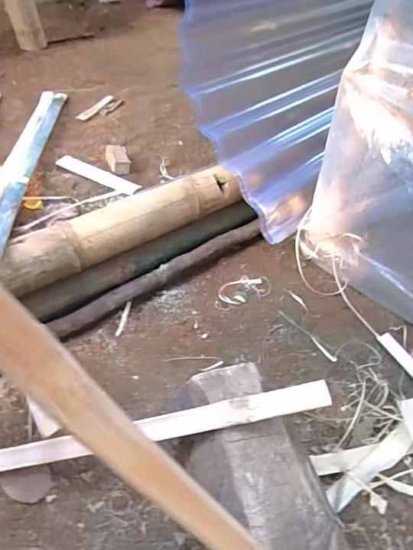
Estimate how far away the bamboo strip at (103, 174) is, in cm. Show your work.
Opposite edges: (58, 159), (135, 192)
Actual size ≈ 16.0 cm
Apparent size = √((135 - 58)² + (192 - 159)²) = 84 px
Focal length ≈ 430 px
Distance = focal length × actual size / apparent size = 430 × 16.0 / 84 = 81.9 cm
